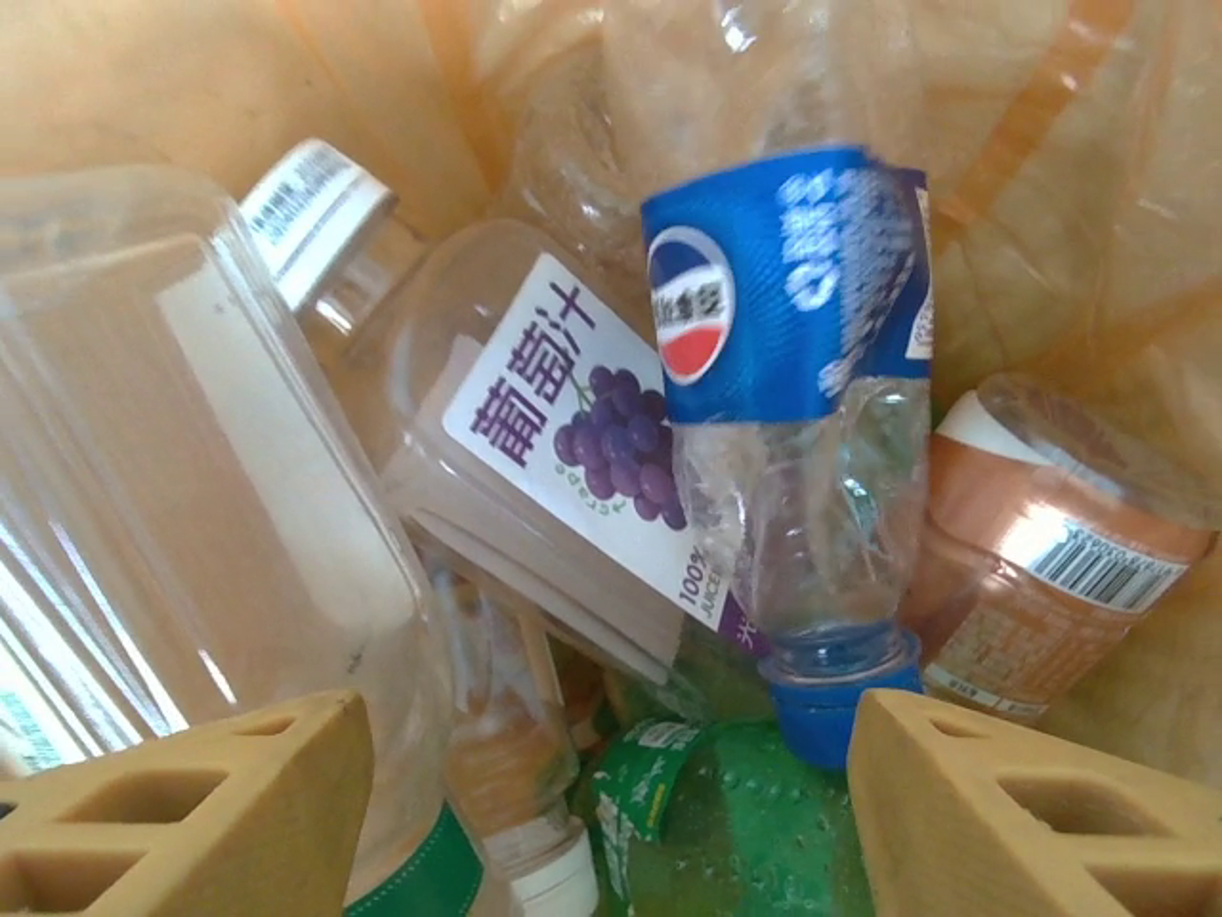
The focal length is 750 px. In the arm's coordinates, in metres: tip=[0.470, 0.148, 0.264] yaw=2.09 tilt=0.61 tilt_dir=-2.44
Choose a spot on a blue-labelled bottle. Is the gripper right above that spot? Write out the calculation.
Blue-labelled bottle: pixel (766, 119)
Spot straight below the gripper: (654, 653)
Error right in the image ≈ 0.023 m
Error up in the image ≈ 0.091 m
Image right, in the arm's axes = (cos(yaw), sin(yaw)) = (cos(2.09), sin(2.09)) = (-0.496, 0.868)
Image up, in the arm's axes = (-sin(yaw), cos(yaw)) = (-0.868, -0.496)
Move = error right × image right + error up × image up = 0.023 × (-0.496, 0.868) + 0.091 × (-0.868, -0.496) = (-0.090, -0.025) m
Target = tip + move = (0.470, 0.148) + (-0.090, -0.025) = (0.380, 0.123) m
Length of the move = √((-0.090)² + (-0.025)²) = 0.093 m
Lined up (within 0.02 m)? 0.093 ≥ 0.02, so no
